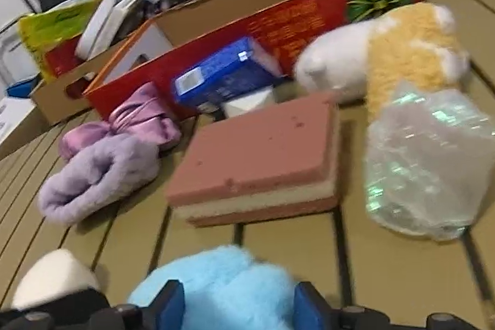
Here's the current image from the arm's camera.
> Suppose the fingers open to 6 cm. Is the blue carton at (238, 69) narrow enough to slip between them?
yes
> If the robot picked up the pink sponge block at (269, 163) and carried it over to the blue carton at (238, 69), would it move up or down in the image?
up
